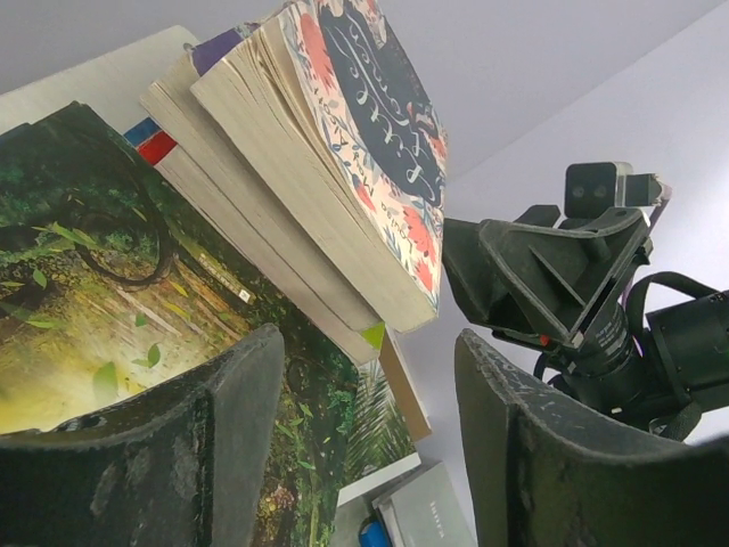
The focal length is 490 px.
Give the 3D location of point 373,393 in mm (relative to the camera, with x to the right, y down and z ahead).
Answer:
(14, 185, 757)

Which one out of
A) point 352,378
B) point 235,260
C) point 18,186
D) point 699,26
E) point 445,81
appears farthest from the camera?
point 699,26

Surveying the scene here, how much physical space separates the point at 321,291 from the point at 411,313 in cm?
4.0

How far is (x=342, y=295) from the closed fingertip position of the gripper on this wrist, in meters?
0.066

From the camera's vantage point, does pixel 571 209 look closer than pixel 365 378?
Yes

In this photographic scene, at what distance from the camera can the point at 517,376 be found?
10.4 centimetres

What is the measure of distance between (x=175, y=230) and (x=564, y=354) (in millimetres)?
248

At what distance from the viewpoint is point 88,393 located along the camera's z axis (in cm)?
12.5

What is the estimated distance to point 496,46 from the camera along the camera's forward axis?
633 millimetres

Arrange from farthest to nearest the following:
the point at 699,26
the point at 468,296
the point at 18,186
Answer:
1. the point at 699,26
2. the point at 468,296
3. the point at 18,186

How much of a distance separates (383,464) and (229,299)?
0.605 m

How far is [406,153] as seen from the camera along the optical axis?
0.827ft

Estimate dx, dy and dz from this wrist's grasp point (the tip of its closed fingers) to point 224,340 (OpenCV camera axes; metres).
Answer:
(-0.048, 0.004, 0.019)

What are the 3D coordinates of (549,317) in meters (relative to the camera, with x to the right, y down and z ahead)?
(0.098, 0.023, 0.254)

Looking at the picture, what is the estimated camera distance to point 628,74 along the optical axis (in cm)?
77.0

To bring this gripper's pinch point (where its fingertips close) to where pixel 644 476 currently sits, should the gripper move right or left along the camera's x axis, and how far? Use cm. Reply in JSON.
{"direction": "right", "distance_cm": 2.4}

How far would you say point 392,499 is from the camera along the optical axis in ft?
2.434

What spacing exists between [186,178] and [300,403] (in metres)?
0.096

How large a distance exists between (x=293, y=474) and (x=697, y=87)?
2.737ft

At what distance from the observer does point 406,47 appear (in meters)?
0.584

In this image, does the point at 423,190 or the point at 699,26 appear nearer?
the point at 423,190

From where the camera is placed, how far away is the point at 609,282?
278 millimetres

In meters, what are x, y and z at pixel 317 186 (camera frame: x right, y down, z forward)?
(-0.017, -0.031, 0.177)

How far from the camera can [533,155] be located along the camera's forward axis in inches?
33.53

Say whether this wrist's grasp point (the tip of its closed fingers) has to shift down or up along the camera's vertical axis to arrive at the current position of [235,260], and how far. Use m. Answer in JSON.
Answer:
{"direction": "up", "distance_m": 0.023}

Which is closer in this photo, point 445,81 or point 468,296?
point 468,296

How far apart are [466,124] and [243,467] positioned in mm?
749
